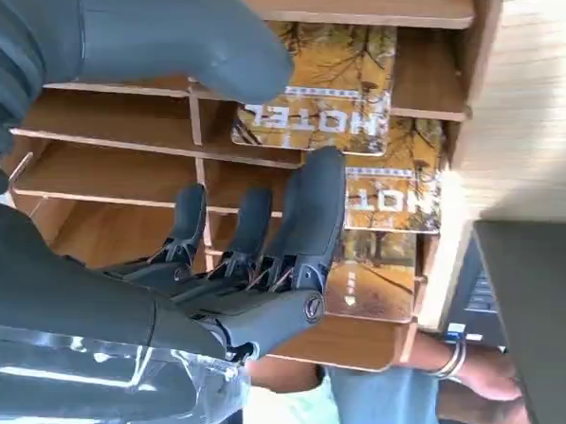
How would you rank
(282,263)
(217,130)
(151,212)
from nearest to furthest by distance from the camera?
(282,263) < (217,130) < (151,212)

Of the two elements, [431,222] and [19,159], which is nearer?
[431,222]

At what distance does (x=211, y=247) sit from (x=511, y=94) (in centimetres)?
19.0

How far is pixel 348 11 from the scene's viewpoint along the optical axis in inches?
5.41

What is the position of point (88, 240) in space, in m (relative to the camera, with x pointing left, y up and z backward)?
(0.115, -0.017, -0.242)

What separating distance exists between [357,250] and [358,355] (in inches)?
2.50

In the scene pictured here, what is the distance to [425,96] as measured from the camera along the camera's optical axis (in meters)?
0.152

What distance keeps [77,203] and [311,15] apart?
0.196 metres

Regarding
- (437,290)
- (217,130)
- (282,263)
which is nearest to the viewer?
(282,263)

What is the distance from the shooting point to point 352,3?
140 millimetres

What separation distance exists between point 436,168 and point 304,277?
0.073 metres

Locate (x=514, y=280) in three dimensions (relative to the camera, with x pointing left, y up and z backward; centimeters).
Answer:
(-14.4, -4.3, -25.4)

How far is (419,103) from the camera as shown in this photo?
0.150 metres

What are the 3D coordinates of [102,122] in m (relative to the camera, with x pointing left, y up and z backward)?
(0.084, 0.042, -0.191)

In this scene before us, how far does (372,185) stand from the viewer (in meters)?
0.161

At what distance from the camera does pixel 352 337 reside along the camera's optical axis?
0.218m

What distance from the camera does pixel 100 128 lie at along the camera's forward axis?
19.0cm

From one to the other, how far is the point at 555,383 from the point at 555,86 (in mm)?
157

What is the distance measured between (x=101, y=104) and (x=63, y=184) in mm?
46

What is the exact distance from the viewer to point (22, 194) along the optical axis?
0.214m

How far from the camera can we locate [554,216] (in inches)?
12.18

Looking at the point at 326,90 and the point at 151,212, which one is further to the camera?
the point at 151,212

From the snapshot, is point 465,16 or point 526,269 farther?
point 526,269
